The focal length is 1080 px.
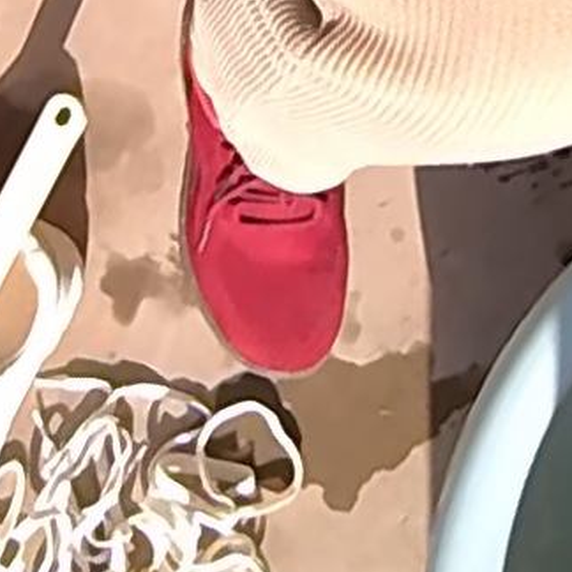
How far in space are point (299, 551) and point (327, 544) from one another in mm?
17

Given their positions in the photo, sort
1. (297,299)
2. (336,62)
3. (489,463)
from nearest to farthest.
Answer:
(336,62) < (489,463) < (297,299)

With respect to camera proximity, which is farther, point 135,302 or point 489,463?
point 135,302

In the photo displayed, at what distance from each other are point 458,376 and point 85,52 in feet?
1.02

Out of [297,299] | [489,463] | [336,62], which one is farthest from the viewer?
[297,299]

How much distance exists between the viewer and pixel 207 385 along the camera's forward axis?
2.160 feet

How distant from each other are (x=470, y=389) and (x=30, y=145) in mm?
303

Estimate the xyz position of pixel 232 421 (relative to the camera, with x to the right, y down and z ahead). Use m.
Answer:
(-0.033, 0.081, 0.656)

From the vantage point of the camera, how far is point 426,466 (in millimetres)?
659

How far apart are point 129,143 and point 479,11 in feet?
1.54

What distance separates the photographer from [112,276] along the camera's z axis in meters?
0.67

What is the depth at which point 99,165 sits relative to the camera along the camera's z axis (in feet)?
2.22

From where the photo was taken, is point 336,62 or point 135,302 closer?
point 336,62

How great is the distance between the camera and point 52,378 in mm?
653

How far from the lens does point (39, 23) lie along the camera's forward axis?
687 mm

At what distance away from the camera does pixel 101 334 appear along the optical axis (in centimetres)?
65.9

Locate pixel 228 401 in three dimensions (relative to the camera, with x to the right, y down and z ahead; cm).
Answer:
(-3.5, 7.0, 65.7)

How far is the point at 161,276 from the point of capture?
0.67m

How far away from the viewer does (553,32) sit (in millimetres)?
232

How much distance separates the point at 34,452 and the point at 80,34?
0.27m

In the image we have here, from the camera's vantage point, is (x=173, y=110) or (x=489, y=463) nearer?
(x=489, y=463)

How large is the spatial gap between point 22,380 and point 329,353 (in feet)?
0.60

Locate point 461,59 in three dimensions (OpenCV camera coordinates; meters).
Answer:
(0.039, -0.051, 0.241)
